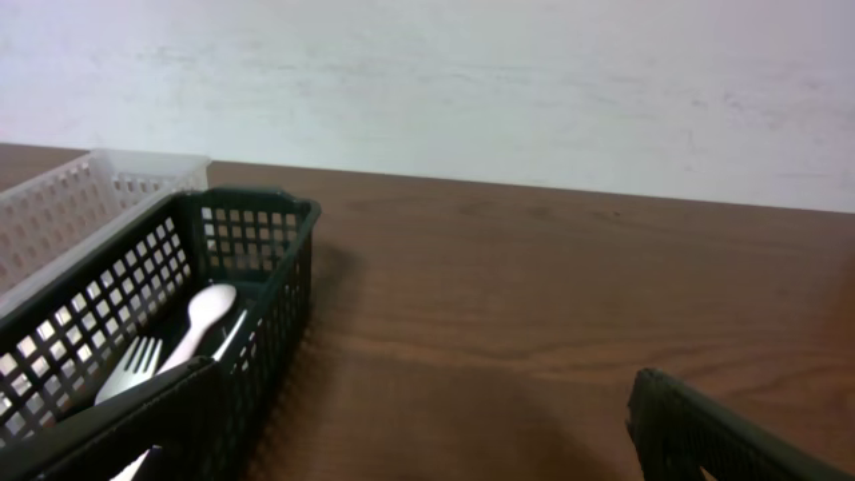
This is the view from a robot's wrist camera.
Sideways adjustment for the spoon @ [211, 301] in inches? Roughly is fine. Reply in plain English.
The sideways correction needed to align the end effector with the spoon @ [211, 301] is 7 inches left.

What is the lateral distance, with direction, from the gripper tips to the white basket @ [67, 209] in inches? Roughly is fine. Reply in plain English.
The arm's lateral step to align the jaws with the white basket @ [67, 209] is 12 inches left.

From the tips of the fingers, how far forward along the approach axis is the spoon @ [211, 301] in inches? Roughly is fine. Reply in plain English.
Along the gripper's pointing direction, the spoon @ [211, 301] lies ahead of the fingertips by 9 inches.

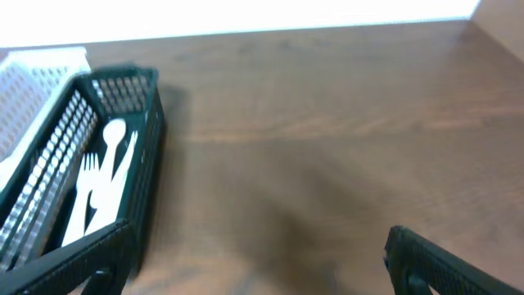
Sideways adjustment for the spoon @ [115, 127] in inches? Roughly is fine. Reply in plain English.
The sideways correction needed to align the end effector with the spoon @ [115, 127] is 9 inches left.

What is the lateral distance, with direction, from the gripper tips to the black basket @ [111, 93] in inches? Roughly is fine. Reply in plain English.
The arm's lateral step to align the jaws with the black basket is 9 inches left.

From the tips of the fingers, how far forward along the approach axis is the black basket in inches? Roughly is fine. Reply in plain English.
Along the gripper's pointing direction, the black basket lies ahead of the fingertips by 13 inches.

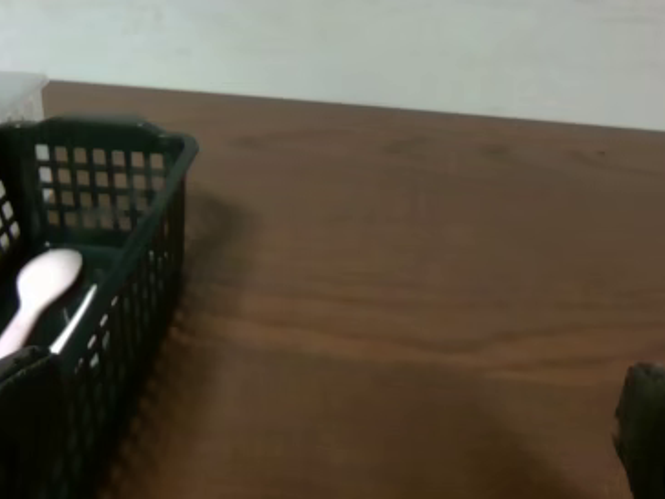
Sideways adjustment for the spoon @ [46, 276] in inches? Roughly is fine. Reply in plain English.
The sideways correction needed to align the end effector with the spoon @ [46, 276] is 7 inches left.

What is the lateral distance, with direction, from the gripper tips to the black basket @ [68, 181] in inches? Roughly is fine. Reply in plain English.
The arm's lateral step to align the jaws with the black basket @ [68, 181] is 7 inches left.

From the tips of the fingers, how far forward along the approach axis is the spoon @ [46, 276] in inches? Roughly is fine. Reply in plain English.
Along the gripper's pointing direction, the spoon @ [46, 276] lies ahead of the fingertips by 9 inches.

